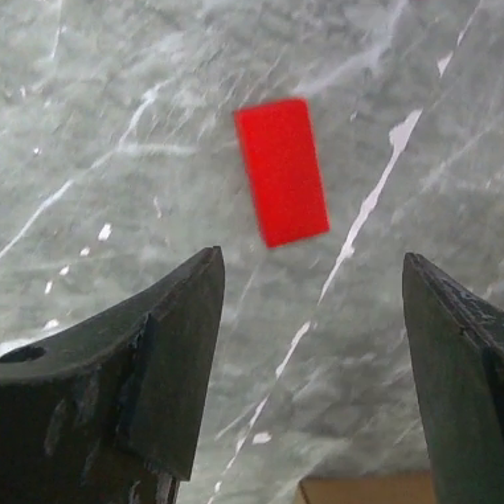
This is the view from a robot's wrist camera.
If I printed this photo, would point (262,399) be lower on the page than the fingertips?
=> yes
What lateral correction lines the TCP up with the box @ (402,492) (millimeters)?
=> 46 millimeters right
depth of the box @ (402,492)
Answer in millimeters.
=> approx. 280 millimeters
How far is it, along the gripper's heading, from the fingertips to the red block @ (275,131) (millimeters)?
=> approx. 70 millimeters
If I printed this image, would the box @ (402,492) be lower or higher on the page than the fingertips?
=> lower
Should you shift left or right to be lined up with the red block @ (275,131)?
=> left
